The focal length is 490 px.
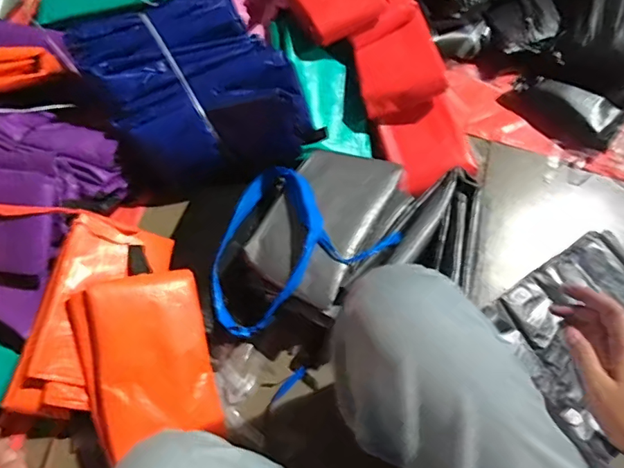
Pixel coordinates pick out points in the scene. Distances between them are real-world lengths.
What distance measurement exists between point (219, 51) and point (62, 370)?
60.8cm

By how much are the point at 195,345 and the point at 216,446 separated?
1.314ft

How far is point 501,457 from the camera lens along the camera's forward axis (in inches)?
17.04

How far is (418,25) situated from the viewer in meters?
1.043

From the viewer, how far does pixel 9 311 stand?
2.660 ft

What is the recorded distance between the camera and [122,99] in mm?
889

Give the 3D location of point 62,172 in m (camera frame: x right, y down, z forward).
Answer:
(-0.424, -0.106, 0.849)

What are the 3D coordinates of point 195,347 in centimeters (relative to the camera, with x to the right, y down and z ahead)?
(-19.1, 18.7, 81.8)

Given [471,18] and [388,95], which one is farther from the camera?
[471,18]

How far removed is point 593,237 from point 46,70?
3.639 ft

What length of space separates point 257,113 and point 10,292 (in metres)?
0.510

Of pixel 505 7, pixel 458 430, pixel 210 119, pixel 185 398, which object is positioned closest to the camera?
pixel 458 430

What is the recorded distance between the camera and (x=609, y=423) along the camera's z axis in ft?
1.385

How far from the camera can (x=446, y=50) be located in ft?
3.834

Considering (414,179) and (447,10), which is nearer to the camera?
(414,179)

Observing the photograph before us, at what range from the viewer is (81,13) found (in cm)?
112.4

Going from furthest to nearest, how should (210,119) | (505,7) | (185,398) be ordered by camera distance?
(505,7) > (210,119) > (185,398)

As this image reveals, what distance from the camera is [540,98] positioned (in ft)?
3.601

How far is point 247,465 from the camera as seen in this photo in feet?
1.477

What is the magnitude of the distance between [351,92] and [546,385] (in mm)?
680

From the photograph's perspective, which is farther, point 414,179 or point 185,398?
point 414,179

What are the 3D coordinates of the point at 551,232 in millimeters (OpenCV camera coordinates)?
(494, -4, 1009)

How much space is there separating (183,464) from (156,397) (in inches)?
15.89
